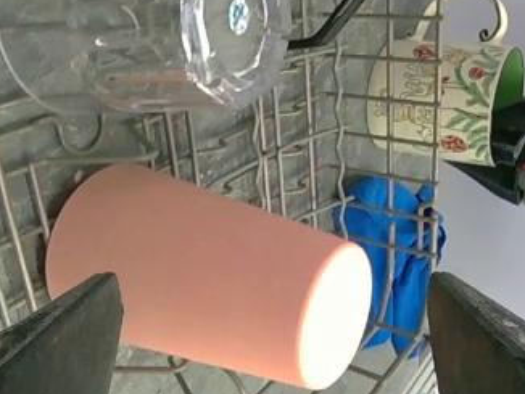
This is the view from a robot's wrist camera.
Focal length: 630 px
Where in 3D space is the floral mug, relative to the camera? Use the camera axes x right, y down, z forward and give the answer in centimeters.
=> (16.1, -9.5, 50.4)
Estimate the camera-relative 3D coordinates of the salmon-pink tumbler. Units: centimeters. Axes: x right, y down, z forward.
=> (-1.8, 3.5, 24.0)
